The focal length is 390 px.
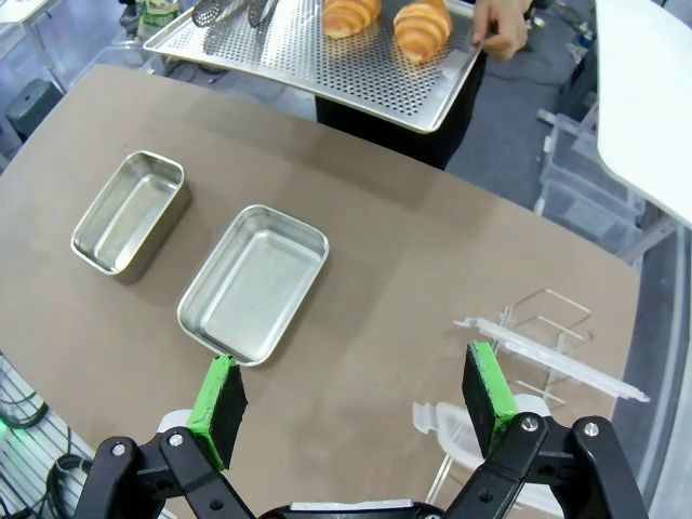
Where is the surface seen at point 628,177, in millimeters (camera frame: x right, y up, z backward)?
(517, 167, -575)

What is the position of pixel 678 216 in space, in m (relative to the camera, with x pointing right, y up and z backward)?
(0.629, 0.099, -0.547)

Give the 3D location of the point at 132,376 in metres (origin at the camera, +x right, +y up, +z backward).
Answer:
(-0.285, -0.144, -0.457)

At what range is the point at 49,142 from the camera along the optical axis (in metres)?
0.622

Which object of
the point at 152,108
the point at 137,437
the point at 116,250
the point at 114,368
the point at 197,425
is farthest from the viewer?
the point at 152,108

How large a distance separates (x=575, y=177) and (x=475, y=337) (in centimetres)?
135.7

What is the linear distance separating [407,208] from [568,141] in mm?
1578

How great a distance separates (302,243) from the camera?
52.1 cm

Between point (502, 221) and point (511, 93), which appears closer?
point (502, 221)

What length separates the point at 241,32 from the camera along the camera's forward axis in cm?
40.6

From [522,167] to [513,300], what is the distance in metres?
1.372

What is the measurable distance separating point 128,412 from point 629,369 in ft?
5.869

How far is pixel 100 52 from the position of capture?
188.1 centimetres

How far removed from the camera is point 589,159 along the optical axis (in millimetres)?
1602

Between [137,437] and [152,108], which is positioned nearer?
[137,437]

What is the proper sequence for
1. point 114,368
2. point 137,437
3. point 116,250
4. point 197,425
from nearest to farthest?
point 197,425 → point 137,437 → point 114,368 → point 116,250

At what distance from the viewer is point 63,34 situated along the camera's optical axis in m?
2.020

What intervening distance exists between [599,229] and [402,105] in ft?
4.962

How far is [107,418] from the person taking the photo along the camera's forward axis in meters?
0.434

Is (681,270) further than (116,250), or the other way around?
(681,270)

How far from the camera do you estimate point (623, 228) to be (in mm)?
1404

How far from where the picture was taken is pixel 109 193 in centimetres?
51.7

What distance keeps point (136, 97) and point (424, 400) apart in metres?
0.737
